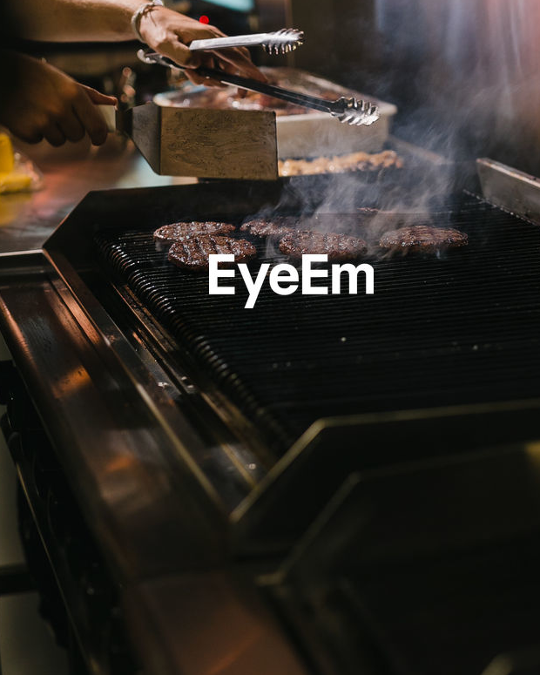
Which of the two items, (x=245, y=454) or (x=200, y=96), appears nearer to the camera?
(x=245, y=454)

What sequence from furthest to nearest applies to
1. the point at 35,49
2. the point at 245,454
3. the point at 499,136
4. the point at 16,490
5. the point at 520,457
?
the point at 35,49 → the point at 499,136 → the point at 16,490 → the point at 245,454 → the point at 520,457

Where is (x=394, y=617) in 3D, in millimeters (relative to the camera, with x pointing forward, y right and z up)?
(851, 96, -215)

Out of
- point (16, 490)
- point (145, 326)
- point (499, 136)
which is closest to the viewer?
point (145, 326)

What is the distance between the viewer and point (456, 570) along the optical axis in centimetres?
91

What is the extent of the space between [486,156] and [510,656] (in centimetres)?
208

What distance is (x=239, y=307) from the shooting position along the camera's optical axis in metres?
1.59

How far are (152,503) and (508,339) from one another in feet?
1.78

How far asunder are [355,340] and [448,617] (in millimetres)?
606

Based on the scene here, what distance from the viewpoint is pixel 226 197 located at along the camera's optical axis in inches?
86.3

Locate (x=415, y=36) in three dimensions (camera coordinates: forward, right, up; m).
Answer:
(2.86, 0.39, 0.80)

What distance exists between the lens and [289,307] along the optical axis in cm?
159

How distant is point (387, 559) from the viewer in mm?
915

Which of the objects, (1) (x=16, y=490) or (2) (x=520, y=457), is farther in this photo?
(1) (x=16, y=490)

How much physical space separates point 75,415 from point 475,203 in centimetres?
114

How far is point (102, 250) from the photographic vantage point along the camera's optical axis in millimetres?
1977

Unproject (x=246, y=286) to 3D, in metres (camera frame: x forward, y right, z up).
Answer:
(1.69, -0.04, 0.08)

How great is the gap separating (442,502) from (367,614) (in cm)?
11

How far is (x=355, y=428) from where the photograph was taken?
38.2 inches

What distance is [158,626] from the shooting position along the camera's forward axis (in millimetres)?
897

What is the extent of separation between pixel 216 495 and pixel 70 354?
56cm

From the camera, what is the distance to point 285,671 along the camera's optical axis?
0.83m

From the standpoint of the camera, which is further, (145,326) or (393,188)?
(393,188)
